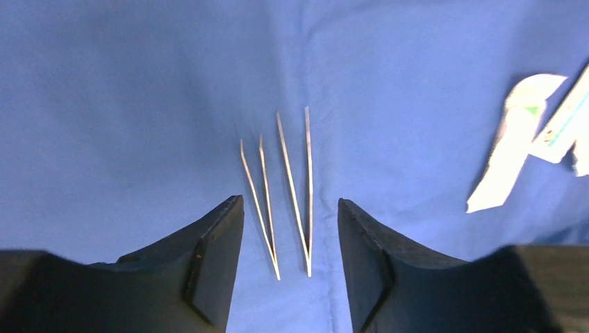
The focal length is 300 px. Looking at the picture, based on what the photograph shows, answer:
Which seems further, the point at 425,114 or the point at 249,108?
the point at 425,114

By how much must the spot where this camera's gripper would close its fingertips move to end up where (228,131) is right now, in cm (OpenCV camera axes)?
(-3.3, -3.8, 1.5)

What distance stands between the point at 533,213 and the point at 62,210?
17.30 inches

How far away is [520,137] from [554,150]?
0.231 feet

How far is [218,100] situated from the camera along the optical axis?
0.155m

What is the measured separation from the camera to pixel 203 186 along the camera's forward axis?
17.3 cm

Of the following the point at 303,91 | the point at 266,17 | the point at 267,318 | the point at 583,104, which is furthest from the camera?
the point at 583,104

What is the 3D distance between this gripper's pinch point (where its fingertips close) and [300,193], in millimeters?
52

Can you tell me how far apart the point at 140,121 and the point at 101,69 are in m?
0.028

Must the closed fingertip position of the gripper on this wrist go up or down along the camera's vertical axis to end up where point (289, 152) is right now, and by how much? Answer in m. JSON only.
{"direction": "up", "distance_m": 0.028}

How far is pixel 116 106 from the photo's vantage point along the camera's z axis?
0.455 feet

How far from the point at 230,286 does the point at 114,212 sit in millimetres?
83

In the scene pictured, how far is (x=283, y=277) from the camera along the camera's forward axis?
0.231 metres

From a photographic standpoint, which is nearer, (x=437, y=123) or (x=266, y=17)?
(x=266, y=17)

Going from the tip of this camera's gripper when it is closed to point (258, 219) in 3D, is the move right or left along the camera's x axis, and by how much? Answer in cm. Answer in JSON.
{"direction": "left", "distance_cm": 2.1}

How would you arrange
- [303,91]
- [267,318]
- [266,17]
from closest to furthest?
[266,17]
[303,91]
[267,318]

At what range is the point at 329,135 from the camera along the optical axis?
7.51 inches

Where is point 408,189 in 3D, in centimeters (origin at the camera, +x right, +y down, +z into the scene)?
(9.2, 1.7, 24.2)

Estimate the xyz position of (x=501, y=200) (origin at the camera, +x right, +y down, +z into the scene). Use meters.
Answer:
(0.207, 0.032, 0.297)

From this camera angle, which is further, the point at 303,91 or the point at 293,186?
the point at 293,186

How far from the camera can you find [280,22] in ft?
0.492

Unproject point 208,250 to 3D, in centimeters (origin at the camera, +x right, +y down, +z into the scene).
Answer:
(-2.6, 2.5, 9.1)

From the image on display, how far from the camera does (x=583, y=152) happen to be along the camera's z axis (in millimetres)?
306

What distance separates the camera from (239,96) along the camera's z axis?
0.519 feet

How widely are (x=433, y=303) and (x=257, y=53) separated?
13.6 centimetres

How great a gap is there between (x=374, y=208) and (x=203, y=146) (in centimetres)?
14.1

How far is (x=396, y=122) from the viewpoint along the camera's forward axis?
207 mm
